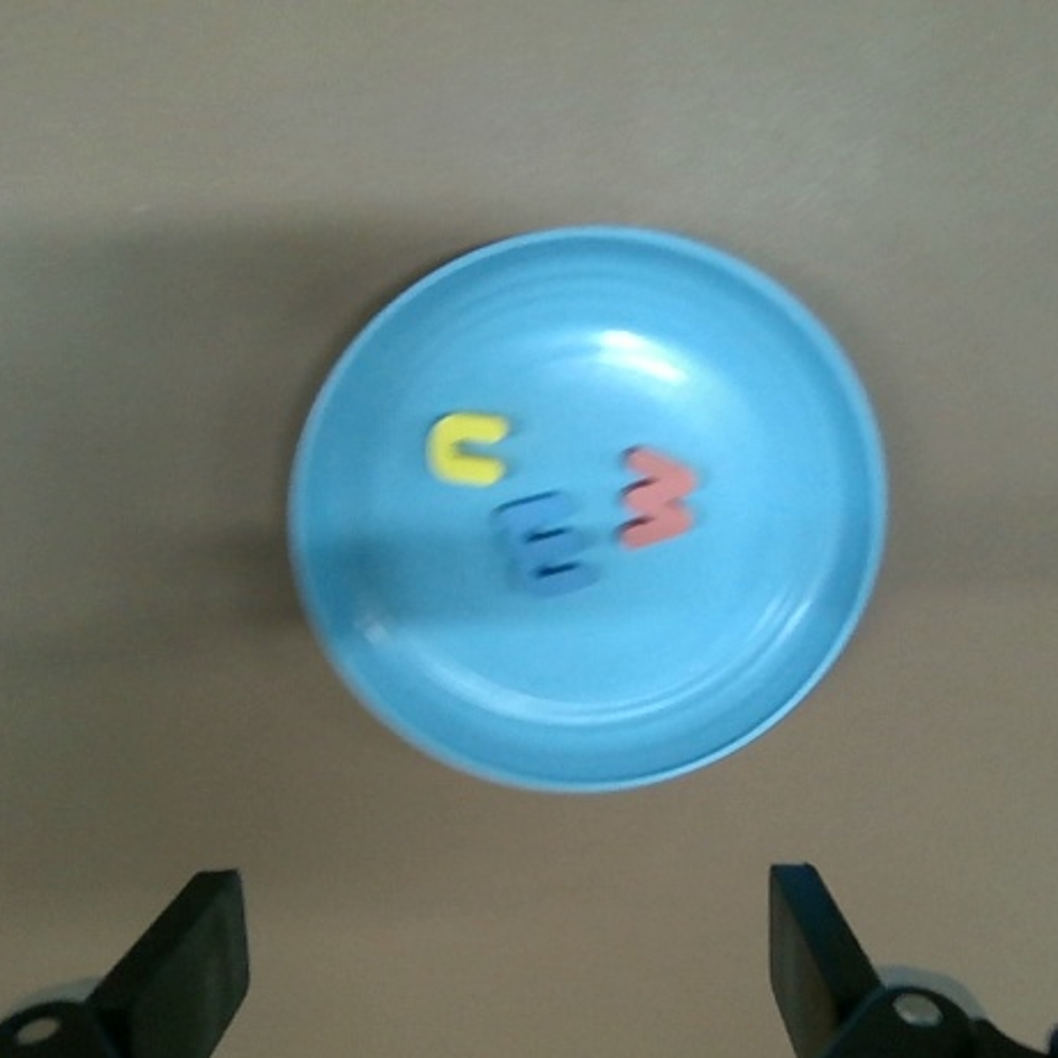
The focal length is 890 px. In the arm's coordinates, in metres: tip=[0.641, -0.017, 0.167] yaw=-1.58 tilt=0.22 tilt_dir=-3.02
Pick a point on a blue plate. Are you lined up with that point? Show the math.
Blue plate: at (587, 511)
Spot straight below the gripper: (519, 574)
Gap right in the image ≈ 0.025 m
Gap up in the image ≈ 0.021 m
Image right, in the arm's axes = (cos(yaw), sin(yaw)) = (cos(-1.58), sin(-1.58)) = (-0.009, -1.000)
Image up, in the arm's axes = (-sin(yaw), cos(yaw)) = (1.000, -0.009)
Move = gap right · image right + gap up · image up = 0.025 · (-0.009, -1.000) + 0.021 · (1.000, -0.009) = (0.021, -0.025) m
Goal = tip + move = (0.641, -0.017) + (0.021, -0.025) = (0.662, -0.042) m
Length of the move = √(0.021² + (-0.025)²) = 0.033 m
Lined up (within 0.02 m)? 0.033 ≥ 0.02, so no
